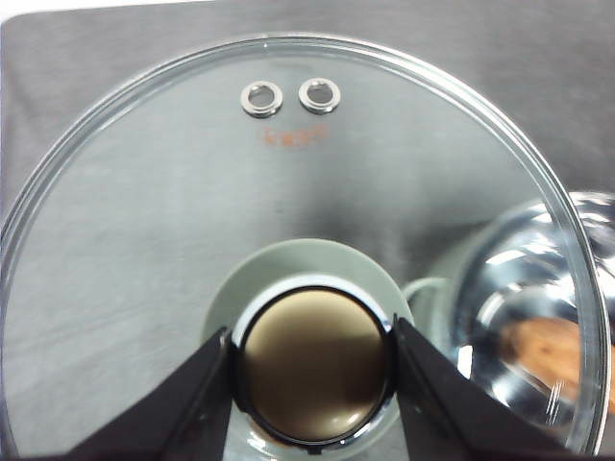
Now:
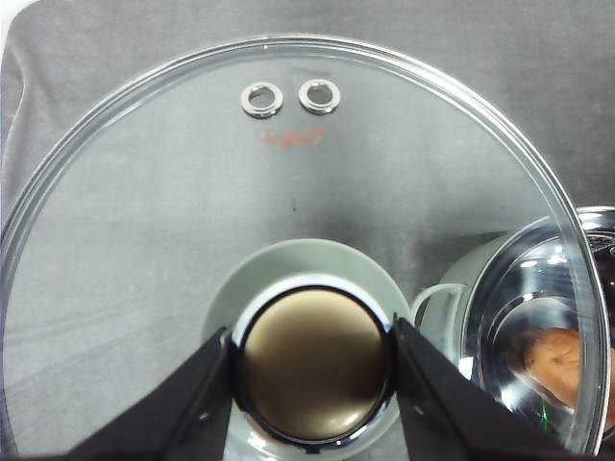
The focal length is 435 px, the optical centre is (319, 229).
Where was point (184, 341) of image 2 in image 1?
[175, 348]
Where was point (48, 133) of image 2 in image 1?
[30, 149]
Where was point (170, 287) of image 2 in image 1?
[159, 295]
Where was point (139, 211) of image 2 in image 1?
[125, 221]
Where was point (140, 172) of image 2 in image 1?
[124, 182]
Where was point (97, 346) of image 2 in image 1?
[89, 357]
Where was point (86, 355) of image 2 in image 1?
[79, 367]
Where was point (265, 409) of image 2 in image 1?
moved
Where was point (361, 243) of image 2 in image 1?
[347, 240]
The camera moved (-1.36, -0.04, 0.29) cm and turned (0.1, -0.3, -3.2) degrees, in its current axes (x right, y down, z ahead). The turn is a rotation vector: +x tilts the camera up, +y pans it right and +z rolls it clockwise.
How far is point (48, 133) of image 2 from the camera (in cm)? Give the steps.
Match in image 1: (30, 149)
Lens distortion: small
With the camera's turn undone = (30, 149) rotated by (-0.1, 0.3, 3.2) degrees = (38, 134)
Disparity in x = 38 - 48 = -10 px
Pixels from centre = 38 - 319 = -281 px
Depth = (focal length * move right - pixels from centre * move ahead) / disparity = (435 * (-1.36) - (-281) * 0.29) / (-10) = (-591.6 - (-81.49)) / (-10) = -510.11 / (-10) = 51.0 cm
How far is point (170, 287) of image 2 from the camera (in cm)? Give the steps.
Match in image 1: (159, 295)
Lens distortion: small
With the camera's turn undone = (159, 295) rotated by (-0.1, 0.3, 3.2) degrees = (158, 287)
Disparity in x = 158 - 170 = -12 px
Pixels from centre = 158 - 319 = -161 px
Depth = (focal length * move right - pixels from centre * move ahead) / disparity = (435 * (-1.36) - (-161) * 0.29) / (-12) = (-591.6 - (-46.69)) / (-12) = -544.91 / (-12) = 45.4 cm
